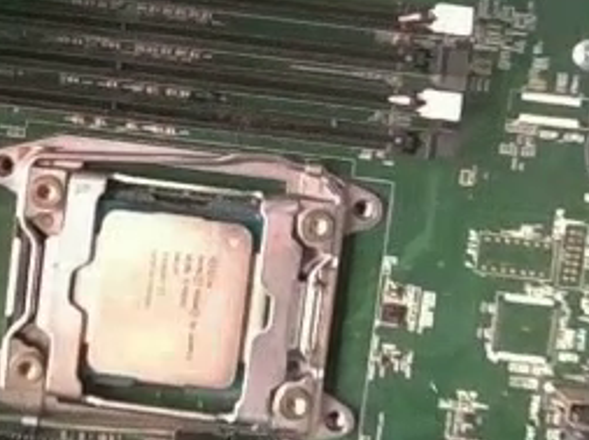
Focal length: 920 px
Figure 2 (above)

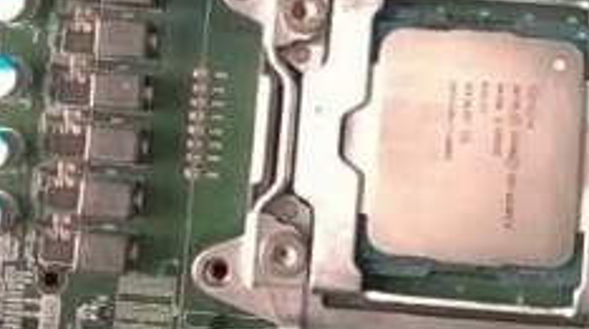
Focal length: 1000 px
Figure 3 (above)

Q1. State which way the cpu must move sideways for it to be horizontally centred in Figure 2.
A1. right

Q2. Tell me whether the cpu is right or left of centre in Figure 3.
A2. right

